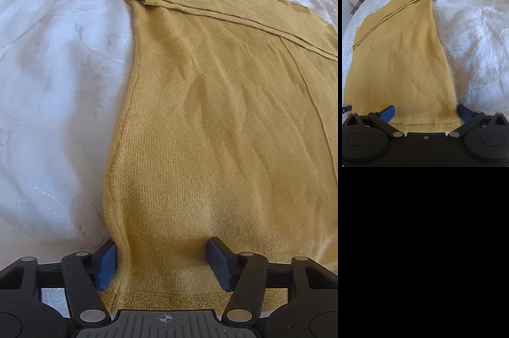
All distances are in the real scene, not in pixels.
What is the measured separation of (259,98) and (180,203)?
0.132m

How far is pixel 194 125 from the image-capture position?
178mm

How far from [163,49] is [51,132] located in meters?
0.129

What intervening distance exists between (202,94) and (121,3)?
0.154m

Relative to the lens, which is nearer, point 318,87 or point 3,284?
point 3,284

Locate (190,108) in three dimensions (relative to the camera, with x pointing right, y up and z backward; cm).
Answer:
(1.7, 4.6, -18.5)

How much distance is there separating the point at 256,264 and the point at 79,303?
0.067 metres

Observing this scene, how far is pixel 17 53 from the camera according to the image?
6.57 inches

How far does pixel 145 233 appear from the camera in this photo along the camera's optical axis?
135mm

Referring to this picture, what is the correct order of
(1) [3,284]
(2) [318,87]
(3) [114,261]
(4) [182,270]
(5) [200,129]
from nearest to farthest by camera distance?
1. (1) [3,284]
2. (3) [114,261]
3. (4) [182,270]
4. (5) [200,129]
5. (2) [318,87]

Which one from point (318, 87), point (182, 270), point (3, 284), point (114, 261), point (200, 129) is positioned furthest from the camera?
point (318, 87)

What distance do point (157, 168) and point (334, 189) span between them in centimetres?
16.4

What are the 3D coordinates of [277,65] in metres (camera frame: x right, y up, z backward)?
(0.122, 0.119, -0.245)

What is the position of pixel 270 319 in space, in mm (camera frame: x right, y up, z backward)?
(28, -40, -54)

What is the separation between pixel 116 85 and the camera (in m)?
0.176

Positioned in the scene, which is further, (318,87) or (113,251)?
(318,87)

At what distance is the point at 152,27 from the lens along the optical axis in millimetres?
221

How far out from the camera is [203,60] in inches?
8.44

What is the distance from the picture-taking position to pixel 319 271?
0.078 meters

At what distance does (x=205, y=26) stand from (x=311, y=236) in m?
0.236

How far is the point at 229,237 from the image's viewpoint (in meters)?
0.149

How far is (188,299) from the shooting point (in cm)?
13.0
